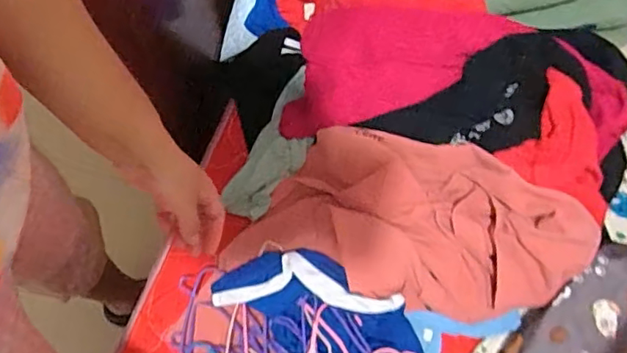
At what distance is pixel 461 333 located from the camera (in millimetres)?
775

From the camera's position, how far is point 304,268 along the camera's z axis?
768 millimetres

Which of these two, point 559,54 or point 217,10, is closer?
point 559,54

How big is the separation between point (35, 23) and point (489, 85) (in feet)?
1.724

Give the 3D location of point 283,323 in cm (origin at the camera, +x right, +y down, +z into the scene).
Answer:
(-4.4, 21.0, 80.0)

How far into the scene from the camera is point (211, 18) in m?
1.037

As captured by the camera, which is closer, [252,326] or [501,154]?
[501,154]

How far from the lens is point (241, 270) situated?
803mm

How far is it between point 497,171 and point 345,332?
295 mm

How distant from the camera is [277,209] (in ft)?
2.743

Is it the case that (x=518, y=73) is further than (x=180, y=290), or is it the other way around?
(x=180, y=290)

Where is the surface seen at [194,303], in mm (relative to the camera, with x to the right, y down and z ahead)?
(-173, 184, 812)

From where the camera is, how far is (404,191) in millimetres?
754

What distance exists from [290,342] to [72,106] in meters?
0.482

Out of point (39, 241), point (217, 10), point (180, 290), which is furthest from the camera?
point (217, 10)

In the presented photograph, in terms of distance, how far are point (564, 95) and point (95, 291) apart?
85.7 cm

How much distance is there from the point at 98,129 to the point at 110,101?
0.091 feet

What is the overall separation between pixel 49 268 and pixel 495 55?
682 mm

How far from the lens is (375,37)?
2.524ft

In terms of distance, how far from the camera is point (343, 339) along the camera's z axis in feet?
2.506

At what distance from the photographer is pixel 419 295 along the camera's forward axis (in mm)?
765

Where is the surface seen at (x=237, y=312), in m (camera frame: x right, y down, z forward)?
(-0.110, 0.197, 0.809)

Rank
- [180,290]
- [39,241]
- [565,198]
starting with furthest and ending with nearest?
[180,290], [39,241], [565,198]
